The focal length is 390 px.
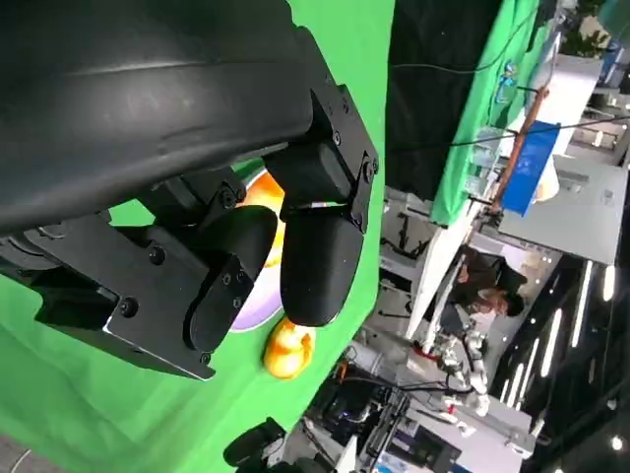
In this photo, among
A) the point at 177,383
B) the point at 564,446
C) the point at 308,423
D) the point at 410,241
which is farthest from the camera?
the point at 564,446

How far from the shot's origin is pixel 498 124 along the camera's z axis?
1080mm

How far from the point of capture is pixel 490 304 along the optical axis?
2.80 m

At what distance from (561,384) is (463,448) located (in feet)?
9.76

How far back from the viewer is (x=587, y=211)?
1359 millimetres

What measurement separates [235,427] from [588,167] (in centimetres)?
160.6

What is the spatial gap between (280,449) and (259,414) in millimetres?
311

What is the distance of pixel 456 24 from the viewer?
0.76 metres

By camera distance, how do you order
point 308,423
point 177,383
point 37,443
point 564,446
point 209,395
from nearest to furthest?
point 37,443
point 177,383
point 209,395
point 308,423
point 564,446

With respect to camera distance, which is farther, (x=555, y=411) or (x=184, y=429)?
(x=555, y=411)

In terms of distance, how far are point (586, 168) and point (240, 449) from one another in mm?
1681

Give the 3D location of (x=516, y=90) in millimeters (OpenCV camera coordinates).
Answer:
(558, -422, 1095)

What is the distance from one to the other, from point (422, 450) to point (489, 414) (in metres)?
0.72

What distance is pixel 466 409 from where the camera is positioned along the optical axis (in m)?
2.60

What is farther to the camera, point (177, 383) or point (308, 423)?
point (308, 423)

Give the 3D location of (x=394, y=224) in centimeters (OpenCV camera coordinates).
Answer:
(67.1, -12.6, 354.1)

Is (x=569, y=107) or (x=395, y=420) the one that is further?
(x=395, y=420)

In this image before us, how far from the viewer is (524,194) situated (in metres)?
1.03

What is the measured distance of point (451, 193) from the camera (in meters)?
1.03

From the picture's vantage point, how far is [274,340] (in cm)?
52.9

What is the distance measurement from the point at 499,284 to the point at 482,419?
1050 millimetres

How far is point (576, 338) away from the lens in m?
4.99

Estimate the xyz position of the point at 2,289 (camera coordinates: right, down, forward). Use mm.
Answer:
(-188, 30, 227)
